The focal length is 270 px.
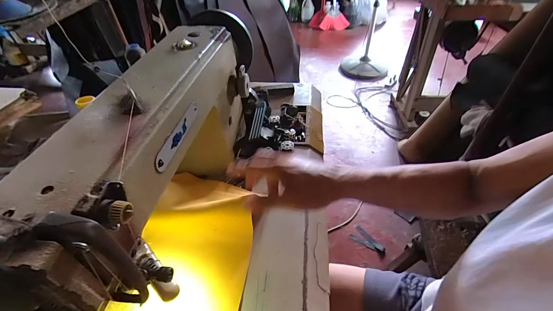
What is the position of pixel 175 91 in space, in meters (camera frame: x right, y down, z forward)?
(-0.107, -0.069, 0.290)

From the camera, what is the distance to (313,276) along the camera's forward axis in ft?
1.17

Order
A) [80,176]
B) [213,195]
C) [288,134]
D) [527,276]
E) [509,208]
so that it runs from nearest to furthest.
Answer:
1. [80,176]
2. [527,276]
3. [509,208]
4. [213,195]
5. [288,134]

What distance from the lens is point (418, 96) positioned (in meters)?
1.73

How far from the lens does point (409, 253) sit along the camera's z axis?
84.7 centimetres

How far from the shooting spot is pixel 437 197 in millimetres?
385

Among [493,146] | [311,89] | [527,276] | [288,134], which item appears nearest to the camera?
[527,276]

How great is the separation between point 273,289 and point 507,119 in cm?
83.6

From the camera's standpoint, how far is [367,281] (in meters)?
0.51

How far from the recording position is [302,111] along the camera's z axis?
0.64 meters

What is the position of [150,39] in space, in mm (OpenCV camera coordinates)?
(-392, -361, 848)

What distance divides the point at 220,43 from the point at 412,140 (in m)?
1.36

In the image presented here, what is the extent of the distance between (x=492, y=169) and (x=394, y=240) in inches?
38.15

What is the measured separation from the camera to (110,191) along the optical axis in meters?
0.18

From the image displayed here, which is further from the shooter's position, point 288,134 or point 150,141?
point 288,134

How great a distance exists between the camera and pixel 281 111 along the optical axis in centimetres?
62.2

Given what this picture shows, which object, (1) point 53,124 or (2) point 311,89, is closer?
(2) point 311,89

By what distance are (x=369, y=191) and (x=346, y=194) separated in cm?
3.4

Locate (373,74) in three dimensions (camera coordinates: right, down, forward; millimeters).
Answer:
(865, -726, 2427)

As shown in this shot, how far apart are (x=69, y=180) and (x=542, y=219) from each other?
0.40 meters

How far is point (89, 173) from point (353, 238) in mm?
1195

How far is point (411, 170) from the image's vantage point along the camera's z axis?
1.270 ft

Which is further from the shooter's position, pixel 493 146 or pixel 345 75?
pixel 345 75
